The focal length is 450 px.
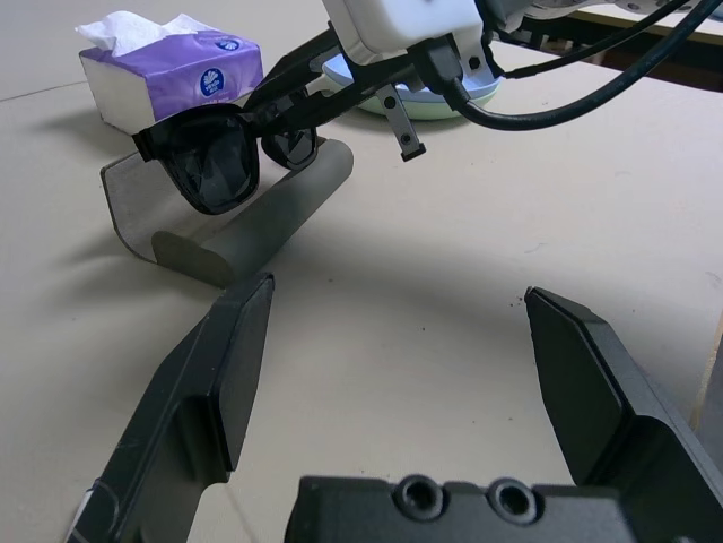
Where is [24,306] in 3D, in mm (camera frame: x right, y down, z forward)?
(-184, 17, 240)

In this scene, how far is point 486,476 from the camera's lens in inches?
7.41

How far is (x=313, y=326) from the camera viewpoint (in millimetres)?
245

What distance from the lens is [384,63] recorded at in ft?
0.74

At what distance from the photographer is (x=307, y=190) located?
0.31 meters

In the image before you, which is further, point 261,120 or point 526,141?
point 526,141

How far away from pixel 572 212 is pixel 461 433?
0.739 feet

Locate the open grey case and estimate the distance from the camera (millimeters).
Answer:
(243, 221), 269 millimeters

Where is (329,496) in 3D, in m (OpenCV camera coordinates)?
(-0.004, 0.029, 0.059)

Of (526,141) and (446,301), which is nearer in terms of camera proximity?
(446,301)

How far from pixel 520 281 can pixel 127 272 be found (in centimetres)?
24.4

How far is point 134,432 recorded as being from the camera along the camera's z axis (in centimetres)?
7.0

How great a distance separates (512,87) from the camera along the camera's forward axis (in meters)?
0.54

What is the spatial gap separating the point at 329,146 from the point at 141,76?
150 mm

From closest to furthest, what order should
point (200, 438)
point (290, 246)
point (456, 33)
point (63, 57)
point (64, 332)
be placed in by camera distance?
point (200, 438) → point (456, 33) → point (64, 332) → point (290, 246) → point (63, 57)

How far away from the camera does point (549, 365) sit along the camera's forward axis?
10.8 cm

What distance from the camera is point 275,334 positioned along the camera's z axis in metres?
0.24

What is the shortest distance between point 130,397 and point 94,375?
24 millimetres
